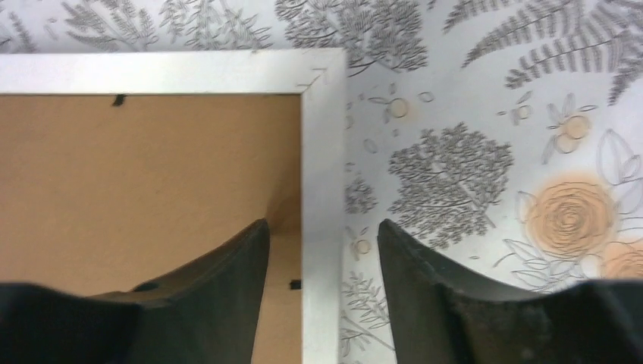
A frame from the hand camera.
What's the z-distance of point [601, 138] from the camera?
0.149 m
Point [398, 134] is how far from the camera?
0.160 m
Depth of point [32, 116] from the viewer?
0.158 m
What is the direct line distance between point [601, 138] and point [331, 336]?
0.158 m
Report the point-to-point distance between point [32, 116] and point [201, 178].
0.088 m
